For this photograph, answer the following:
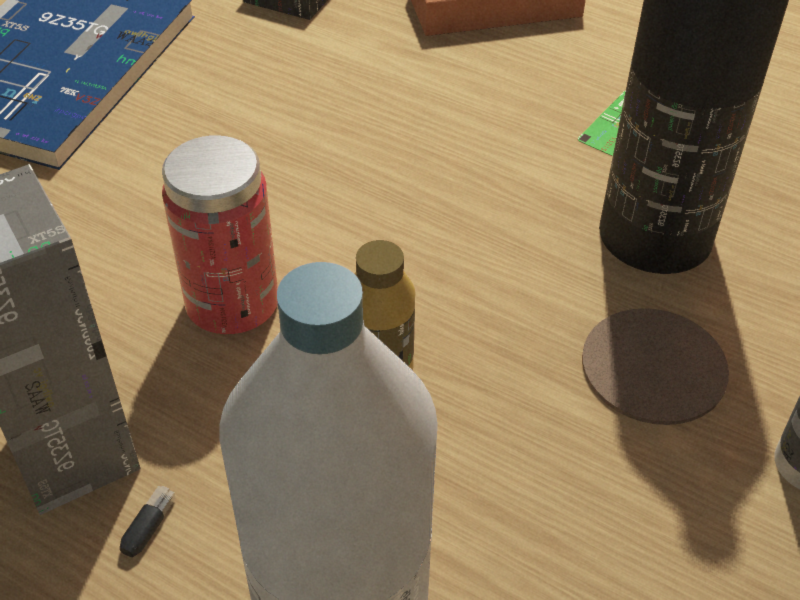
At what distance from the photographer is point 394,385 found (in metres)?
0.42

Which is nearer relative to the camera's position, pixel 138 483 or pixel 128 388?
pixel 138 483

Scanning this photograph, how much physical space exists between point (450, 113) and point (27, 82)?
36.5 centimetres

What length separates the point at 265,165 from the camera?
901 millimetres

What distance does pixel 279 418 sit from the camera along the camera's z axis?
0.40 metres

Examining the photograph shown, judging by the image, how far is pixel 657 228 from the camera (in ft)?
2.59

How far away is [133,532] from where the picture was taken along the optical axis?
65.8 cm

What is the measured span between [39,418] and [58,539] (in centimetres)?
9.2

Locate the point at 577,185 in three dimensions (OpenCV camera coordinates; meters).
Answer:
(0.144, -0.093, 0.888)

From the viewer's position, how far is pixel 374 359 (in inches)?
15.98

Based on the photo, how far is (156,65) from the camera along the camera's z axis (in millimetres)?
992

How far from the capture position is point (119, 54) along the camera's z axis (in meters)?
0.97

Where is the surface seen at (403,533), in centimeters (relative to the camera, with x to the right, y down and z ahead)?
(0.1, 9.5, 44.5)

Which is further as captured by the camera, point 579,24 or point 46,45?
point 579,24

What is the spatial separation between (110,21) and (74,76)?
8.5 centimetres

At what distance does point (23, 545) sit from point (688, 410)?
0.43 meters

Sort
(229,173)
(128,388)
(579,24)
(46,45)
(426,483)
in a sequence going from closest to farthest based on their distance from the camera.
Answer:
(426,483) → (229,173) → (128,388) → (46,45) → (579,24)
